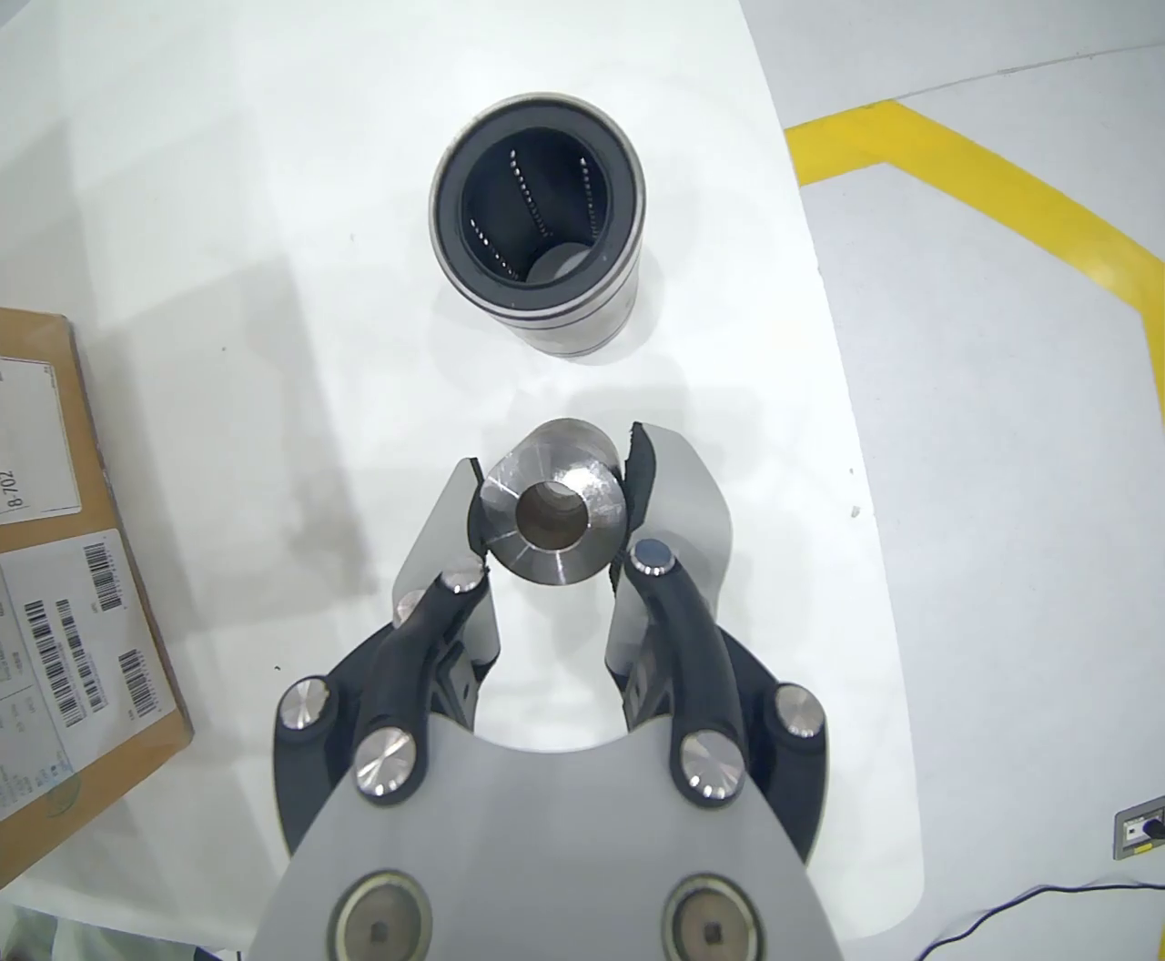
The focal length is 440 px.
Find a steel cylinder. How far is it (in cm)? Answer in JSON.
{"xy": [592, 483], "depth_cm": 9.7}
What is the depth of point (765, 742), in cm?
6.8
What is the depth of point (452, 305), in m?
0.170
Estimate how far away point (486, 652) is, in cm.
9.5
